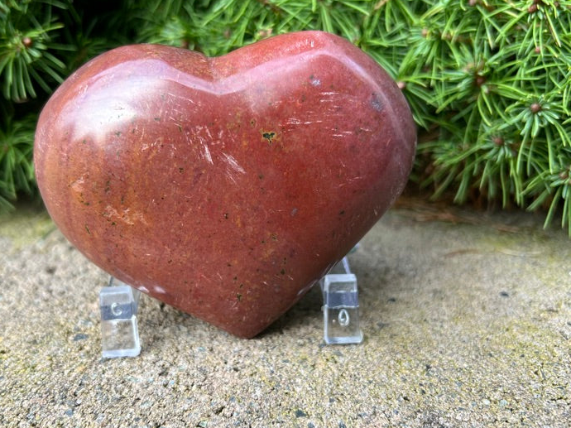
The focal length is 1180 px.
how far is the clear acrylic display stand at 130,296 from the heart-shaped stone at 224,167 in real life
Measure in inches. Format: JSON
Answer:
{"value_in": 1.4}
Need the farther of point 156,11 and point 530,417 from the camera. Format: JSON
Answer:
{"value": "point 156,11"}
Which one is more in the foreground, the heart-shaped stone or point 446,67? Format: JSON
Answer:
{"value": "heart-shaped stone"}
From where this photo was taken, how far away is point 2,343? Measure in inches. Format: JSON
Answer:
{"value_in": 9.6}
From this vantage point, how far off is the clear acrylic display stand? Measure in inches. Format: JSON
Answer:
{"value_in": 9.5}
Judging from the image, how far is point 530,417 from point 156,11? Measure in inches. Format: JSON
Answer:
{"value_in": 5.1}
